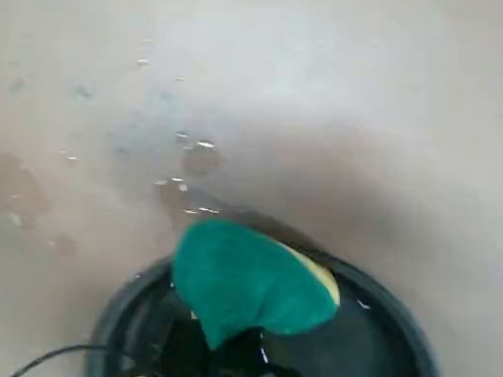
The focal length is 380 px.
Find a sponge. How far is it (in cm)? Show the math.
Location: (239, 278)
Endpoints: (245, 227), (264, 328)
Span in the image = √((264 - 245)² + (328 - 227)²) = 103 px
Physical span ≈ 3.9 cm
Depth = focal length · physical span / span in the image = 380 · 3.9 / 103 = 14.4 cm
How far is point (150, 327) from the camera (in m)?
0.196
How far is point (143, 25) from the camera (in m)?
0.163
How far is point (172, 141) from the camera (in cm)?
17.3
